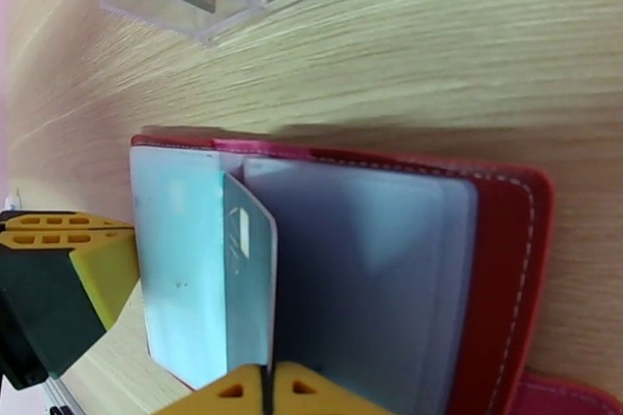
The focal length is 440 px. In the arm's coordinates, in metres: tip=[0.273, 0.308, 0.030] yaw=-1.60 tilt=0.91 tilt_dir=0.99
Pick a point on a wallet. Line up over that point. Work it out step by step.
Wallet: pixel (388, 272)
Where the gripper would land: (319, 360)
Error right in the image ≈ 0.018 m
Error up in the image ≈ 0.027 m
Image right, in the arm's axes = (cos(yaw), sin(yaw)) = (cos(-1.60), sin(-1.60)) = (-0.029, -1.000)
Image up, in the arm's axes = (-sin(yaw), cos(yaw)) = (1.000, -0.029)
Move = error right * image right + error up * image up = 0.018 * (-0.029, -1.000) + 0.027 * (1.000, -0.029) = (0.026, -0.019) m
New position = tip + move = (0.273, 0.308) + (0.026, -0.019) = (0.299, 0.289) m
Length of the move = sqrt(0.026^2 + (-0.019)^2) = 0.032 m
Lined up before the move (within 0.02 m)? 0.032 >= 0.02, so no
